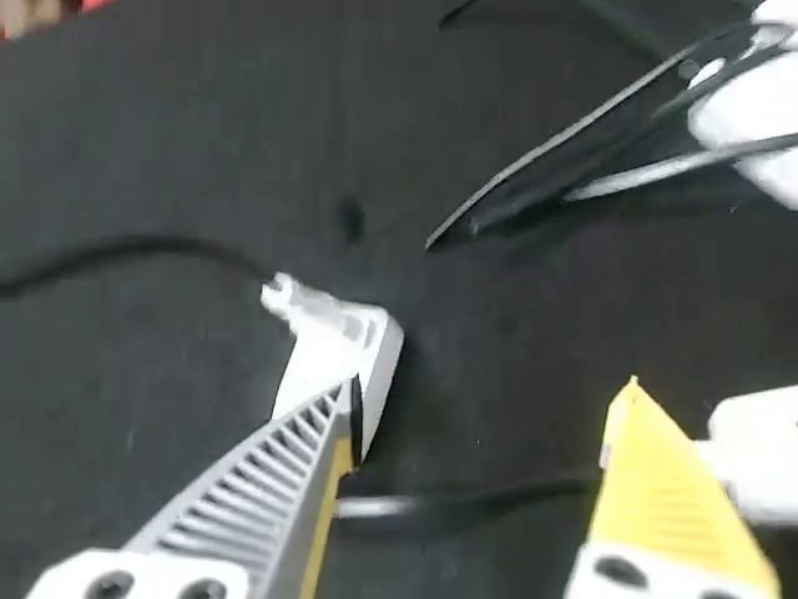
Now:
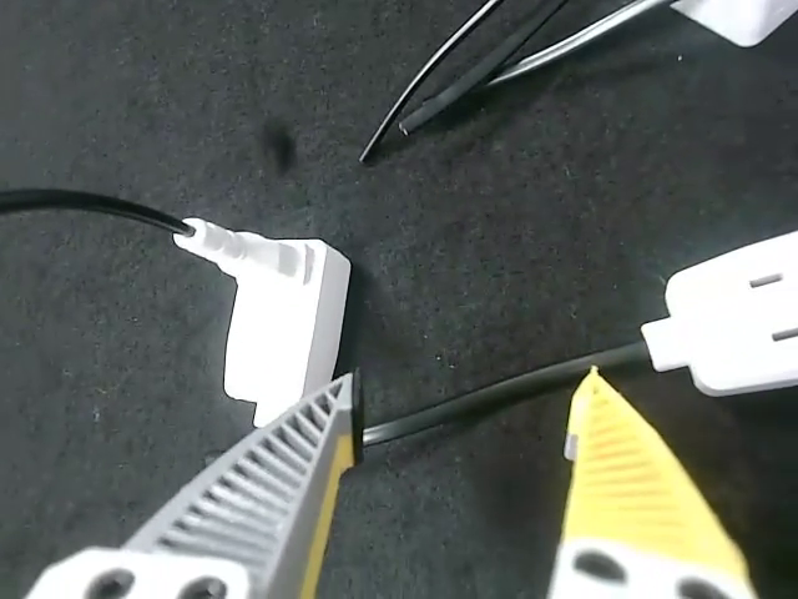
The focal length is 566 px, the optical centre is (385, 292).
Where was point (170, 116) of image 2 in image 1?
[254, 178]
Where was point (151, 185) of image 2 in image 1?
[225, 235]
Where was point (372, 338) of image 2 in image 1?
[415, 412]
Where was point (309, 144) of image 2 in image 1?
[379, 224]
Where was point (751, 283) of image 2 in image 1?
[795, 423]
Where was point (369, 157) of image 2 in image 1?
[435, 245]
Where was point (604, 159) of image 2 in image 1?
[657, 284]
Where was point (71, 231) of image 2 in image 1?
[140, 263]
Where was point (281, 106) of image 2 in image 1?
[359, 186]
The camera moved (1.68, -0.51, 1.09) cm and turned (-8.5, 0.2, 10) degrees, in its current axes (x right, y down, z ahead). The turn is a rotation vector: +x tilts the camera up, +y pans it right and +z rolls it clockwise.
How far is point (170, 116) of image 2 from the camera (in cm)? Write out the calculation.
Match in image 1: (254, 178)
Lens distortion: small
With the camera's turn undone = (254, 178) rotated by (8.5, -0.2, -10) degrees = (221, 114)
Disparity in x = 221 - 170 = 51 px
Pixels from centre = 221 - 385 = -164 px
Depth = (focal length * move right - pixels from centre * move ahead) / disparity = (566 * 1.68 - (-164) * 1.09) / 51 = (950.88 - (-178.76)) / 51 = 1129.64 / 51 = 22.1 cm
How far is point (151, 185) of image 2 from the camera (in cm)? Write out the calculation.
Match in image 1: (225, 235)
Lens distortion: small
With the camera's turn undone = (225, 235) rotated by (8.5, -0.2, -10) degrees = (204, 179)
Disparity in x = 204 - 151 = 53 px
Pixels from centre = 204 - 385 = -181 px
Depth = (focal length * move right - pixels from centre * move ahead) / disparity = (566 * 1.68 - (-181) * 1.09) / 53 = (950.88 - (-197.29)) / 53 = 1148.17 / 53 = 21.7 cm
